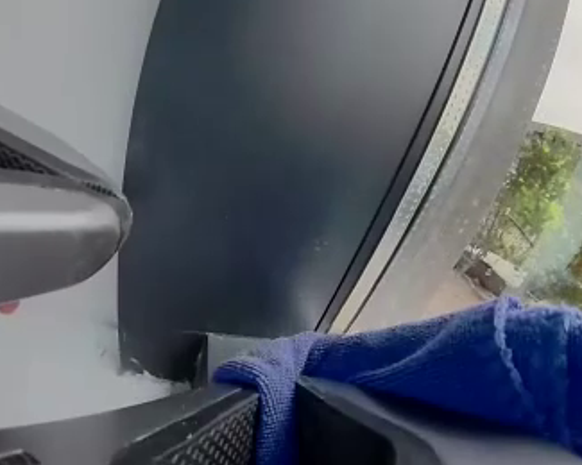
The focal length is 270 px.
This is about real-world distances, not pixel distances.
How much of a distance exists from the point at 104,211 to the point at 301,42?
3.41 inches

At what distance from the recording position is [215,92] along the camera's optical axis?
0.293 ft

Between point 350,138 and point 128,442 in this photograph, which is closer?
point 128,442

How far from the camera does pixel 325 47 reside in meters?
0.089

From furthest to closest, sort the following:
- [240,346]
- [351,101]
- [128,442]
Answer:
[240,346], [351,101], [128,442]

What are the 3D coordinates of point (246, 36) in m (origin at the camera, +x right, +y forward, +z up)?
(-0.015, 0.082, 0.068)

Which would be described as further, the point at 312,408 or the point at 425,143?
the point at 425,143

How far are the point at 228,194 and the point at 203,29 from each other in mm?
62

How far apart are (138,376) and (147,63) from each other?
0.602 feet

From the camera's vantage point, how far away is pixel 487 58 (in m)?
0.101

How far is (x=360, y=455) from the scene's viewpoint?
0.203 feet

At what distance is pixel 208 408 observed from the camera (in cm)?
6.4

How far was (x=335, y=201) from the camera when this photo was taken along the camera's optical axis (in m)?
0.121

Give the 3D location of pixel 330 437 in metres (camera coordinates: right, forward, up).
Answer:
(0.013, 0.073, -0.066)

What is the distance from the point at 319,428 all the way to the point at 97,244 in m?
0.089

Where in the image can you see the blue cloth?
(500, 371)

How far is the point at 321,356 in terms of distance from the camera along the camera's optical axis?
0.106 metres

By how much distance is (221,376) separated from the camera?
90 mm
